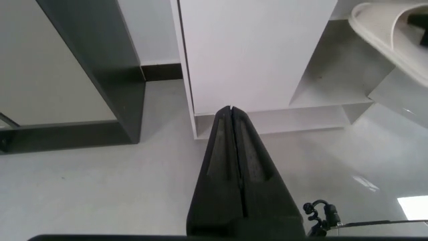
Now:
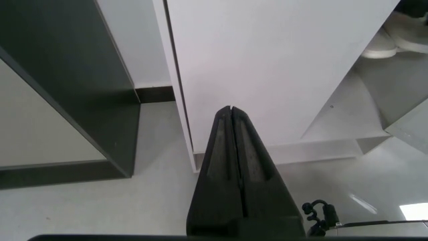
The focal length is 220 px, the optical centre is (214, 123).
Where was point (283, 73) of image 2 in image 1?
[270, 29]
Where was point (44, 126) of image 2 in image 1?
[67, 80]
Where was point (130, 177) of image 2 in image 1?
[136, 143]
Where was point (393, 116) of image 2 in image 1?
[374, 83]
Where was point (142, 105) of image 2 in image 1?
[147, 83]
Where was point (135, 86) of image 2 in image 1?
[141, 63]
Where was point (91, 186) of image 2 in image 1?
[102, 151]
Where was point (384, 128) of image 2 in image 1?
[367, 95]
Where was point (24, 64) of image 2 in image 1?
[57, 16]
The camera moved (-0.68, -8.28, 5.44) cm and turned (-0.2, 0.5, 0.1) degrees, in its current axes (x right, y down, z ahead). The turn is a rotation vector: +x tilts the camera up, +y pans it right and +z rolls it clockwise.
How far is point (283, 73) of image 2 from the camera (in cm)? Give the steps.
In image 1: (270, 29)
Lens distortion: small
With the camera's turn undone = (270, 29) rotated by (0.2, -0.5, -0.1) degrees = (268, 28)
Parallax in y = 28 - 73 = -45 px
Pixels from centre = 28 - 123 = -95 px
Depth = (focal length × move down - pixels from centre × move ahead) / parallax = (220 × (-8.28) - (-95) × 5.44) / (-45) = (-1821.6 - (-516.8)) / (-45) = -1304.8 / (-45) = 29.0 cm
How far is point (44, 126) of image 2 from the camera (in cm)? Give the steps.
In image 1: (67, 80)
Lens distortion: small
With the camera's turn undone = (67, 80) rotated by (0.2, -0.5, -0.1) degrees = (64, 79)
Parallax in y = 79 - 126 = -47 px
Pixels from centre = 79 - 123 = -44 px
Depth = (focal length × move down - pixels from centre × move ahead) / parallax = (220 × (-8.28) - (-44) × 5.44) / (-47) = (-1821.6 - (-239.36)) / (-47) = -1582.24 / (-47) = 33.7 cm
